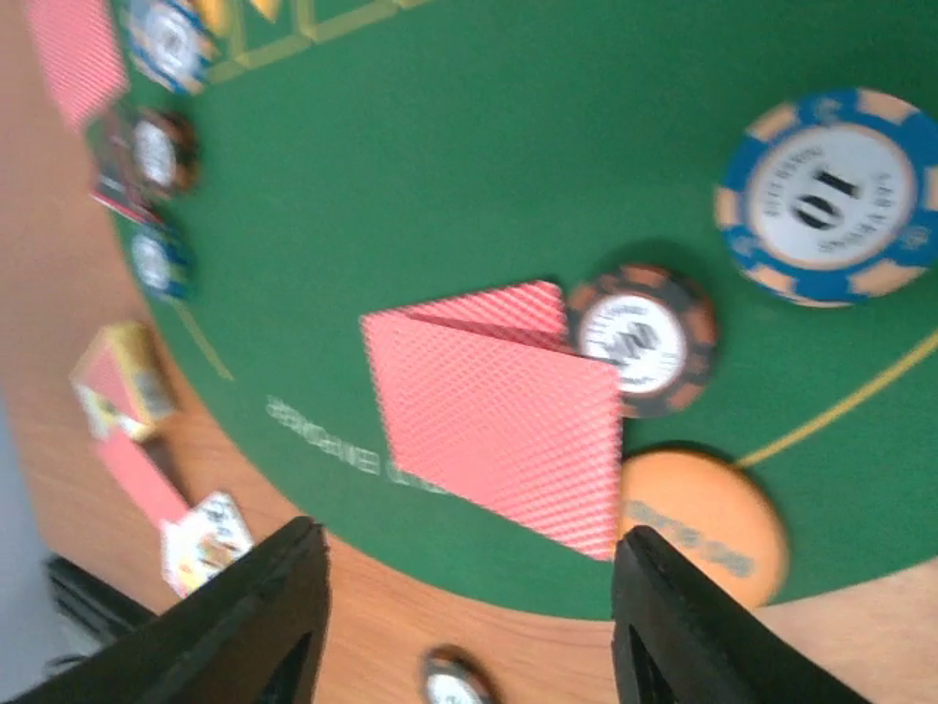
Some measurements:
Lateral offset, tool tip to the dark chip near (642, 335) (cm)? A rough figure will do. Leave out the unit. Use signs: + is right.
4
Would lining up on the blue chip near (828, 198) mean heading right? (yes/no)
yes
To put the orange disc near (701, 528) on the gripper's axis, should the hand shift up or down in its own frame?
down
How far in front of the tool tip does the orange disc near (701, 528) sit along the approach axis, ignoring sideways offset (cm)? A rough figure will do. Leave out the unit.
5
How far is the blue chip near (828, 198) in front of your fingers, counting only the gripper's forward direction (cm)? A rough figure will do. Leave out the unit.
5
